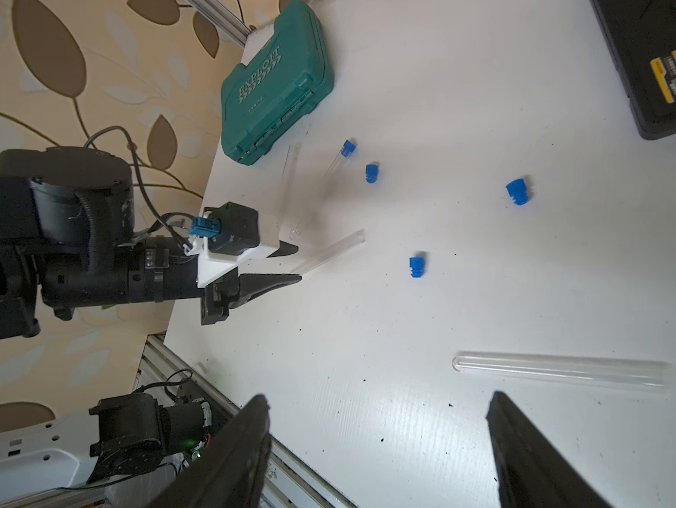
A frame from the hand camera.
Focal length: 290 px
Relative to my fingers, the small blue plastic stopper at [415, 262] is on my right.
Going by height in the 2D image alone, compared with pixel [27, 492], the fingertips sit higher.
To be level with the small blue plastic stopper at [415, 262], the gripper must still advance 21.9 cm.
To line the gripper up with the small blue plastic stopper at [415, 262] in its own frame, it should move 4.6 cm right and 7.2 cm down.
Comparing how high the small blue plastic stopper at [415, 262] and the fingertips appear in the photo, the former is higher.
